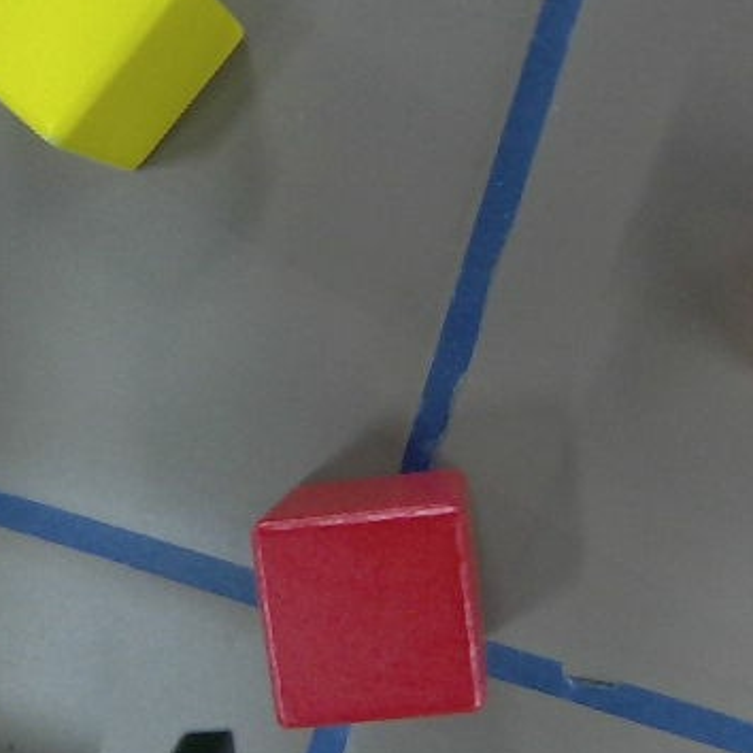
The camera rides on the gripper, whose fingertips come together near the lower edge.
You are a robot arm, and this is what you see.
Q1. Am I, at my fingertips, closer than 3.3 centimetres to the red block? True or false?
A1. false

